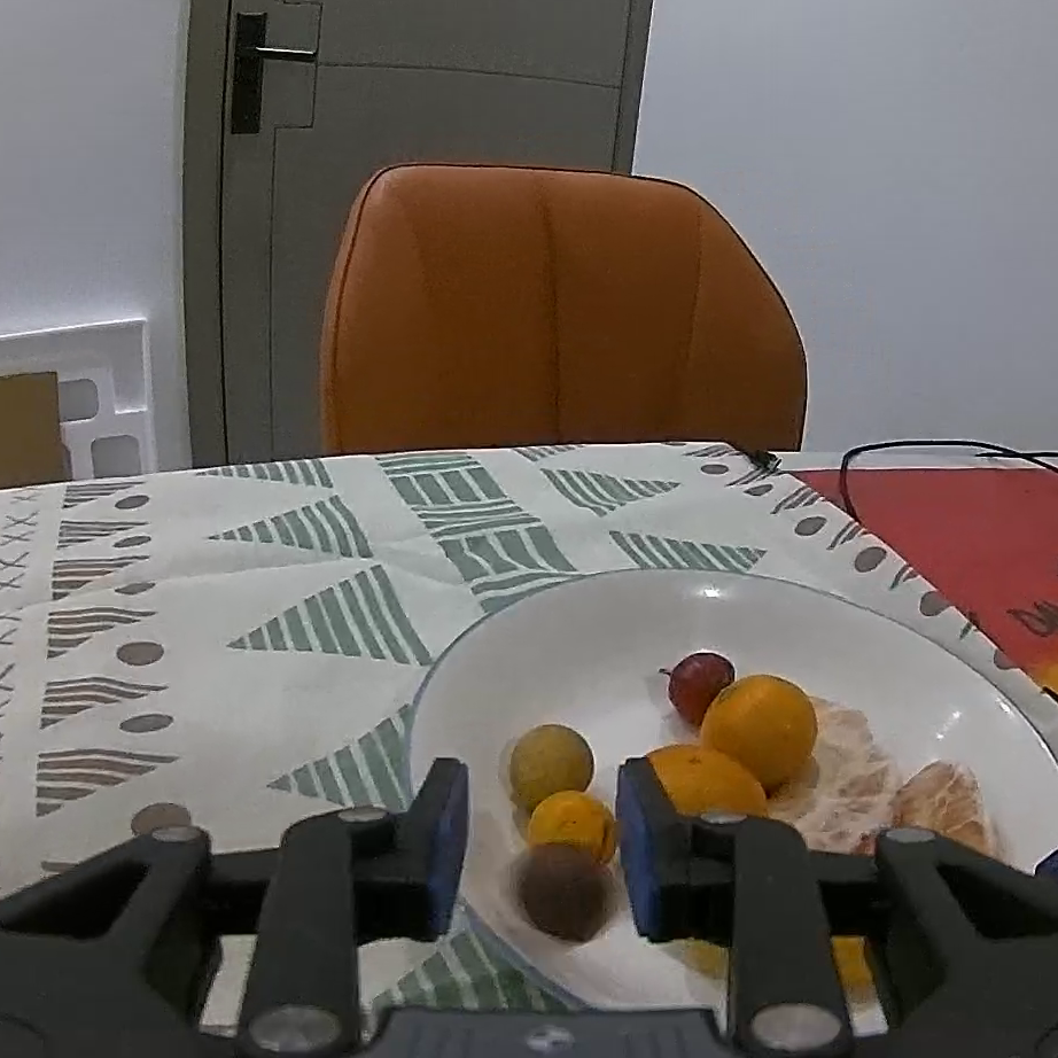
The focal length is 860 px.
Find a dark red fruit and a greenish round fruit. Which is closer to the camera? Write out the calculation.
Dark red fruit: at (701, 685), depth ≈ 28.8 cm
Greenish round fruit: at (551, 767), depth ≈ 24.3 cm
Depths: 24.3 < 28.8
Closer to the camera: greenish round fruit
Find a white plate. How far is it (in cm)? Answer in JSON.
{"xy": [992, 694], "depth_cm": 27.2}
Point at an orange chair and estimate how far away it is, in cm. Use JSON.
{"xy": [557, 312], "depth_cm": 76.4}
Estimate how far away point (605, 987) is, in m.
0.180
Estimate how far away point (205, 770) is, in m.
0.249
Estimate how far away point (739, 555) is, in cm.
41.6
